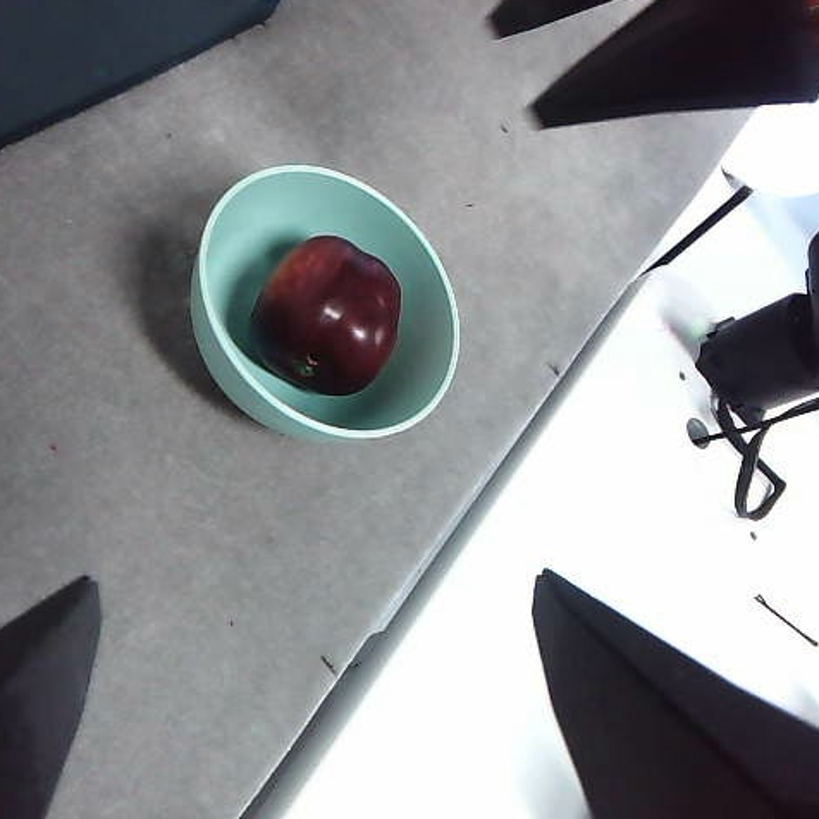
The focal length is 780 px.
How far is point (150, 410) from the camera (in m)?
0.321
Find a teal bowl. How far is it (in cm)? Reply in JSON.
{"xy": [289, 203], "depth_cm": 34.7}
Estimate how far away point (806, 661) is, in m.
0.459
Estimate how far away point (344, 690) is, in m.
0.321
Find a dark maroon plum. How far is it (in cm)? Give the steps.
Position in the image: (327, 310)
Opposite edges: (291, 381), (367, 254)
Span in the image = √((367 - 291)² + (381 - 254)²) = 148 px
Physical span ≈ 6.3 cm
Depth = focal length · physical span / span in the image = 780 · 6.3 / 148 = 33.2 cm
